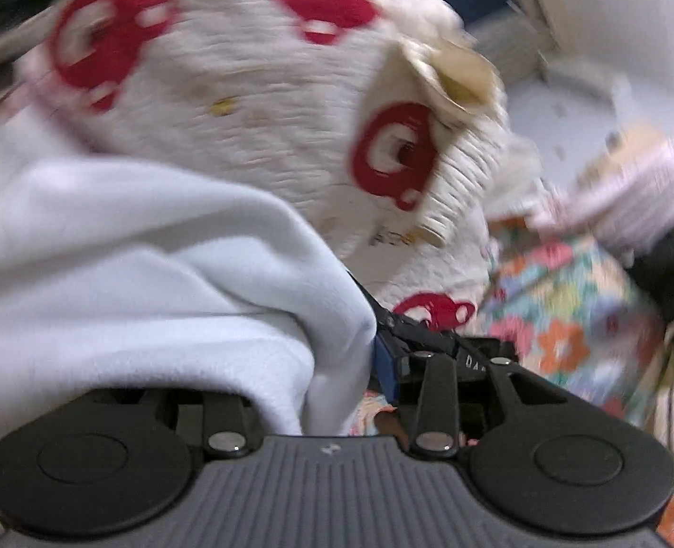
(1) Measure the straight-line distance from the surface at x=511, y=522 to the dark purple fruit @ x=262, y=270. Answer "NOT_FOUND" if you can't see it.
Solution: NOT_FOUND
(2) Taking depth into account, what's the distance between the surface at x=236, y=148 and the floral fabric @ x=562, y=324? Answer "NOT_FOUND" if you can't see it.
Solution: Just about 0.911m.
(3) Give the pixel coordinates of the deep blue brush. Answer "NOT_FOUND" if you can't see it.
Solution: NOT_FOUND
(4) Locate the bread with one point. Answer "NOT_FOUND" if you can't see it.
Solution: NOT_FOUND
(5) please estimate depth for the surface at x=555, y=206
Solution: 0.962m or so.
